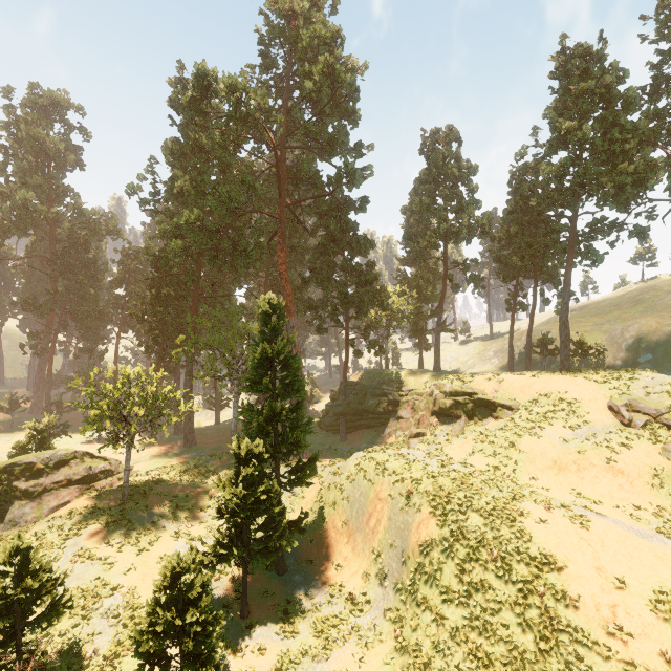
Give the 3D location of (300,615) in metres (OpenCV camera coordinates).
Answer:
(-1.75, 14.00, 16.75)

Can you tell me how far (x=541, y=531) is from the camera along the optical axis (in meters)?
15.4

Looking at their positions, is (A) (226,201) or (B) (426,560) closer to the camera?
(B) (426,560)

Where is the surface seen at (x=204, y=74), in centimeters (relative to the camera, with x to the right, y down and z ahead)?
(-1074, -2144, 2761)

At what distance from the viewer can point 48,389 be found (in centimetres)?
5050

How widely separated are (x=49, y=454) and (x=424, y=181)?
45468 millimetres

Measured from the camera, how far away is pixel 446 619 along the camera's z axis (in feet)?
46.1

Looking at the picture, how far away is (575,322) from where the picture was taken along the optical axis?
5262 cm

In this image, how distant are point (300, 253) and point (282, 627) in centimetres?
3834

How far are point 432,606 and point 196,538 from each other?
1548 centimetres

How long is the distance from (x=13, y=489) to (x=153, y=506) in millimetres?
10774

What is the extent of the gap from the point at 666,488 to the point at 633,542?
720 cm

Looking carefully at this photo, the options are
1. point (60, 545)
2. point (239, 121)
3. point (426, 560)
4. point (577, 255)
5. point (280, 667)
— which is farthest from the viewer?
point (577, 255)

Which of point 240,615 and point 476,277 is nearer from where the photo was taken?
point 240,615

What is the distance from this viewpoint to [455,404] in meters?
30.4

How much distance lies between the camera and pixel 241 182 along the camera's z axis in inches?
1224

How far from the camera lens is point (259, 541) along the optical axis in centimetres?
1647

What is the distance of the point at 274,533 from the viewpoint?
16656 mm

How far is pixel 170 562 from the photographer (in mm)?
11352

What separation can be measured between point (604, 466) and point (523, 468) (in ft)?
14.6

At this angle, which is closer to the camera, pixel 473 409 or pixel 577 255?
pixel 473 409

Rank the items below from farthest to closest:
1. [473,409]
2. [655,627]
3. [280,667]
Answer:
[473,409], [280,667], [655,627]

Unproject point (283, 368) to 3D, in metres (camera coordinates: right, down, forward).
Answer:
(-3.09, 1.97, 19.98)
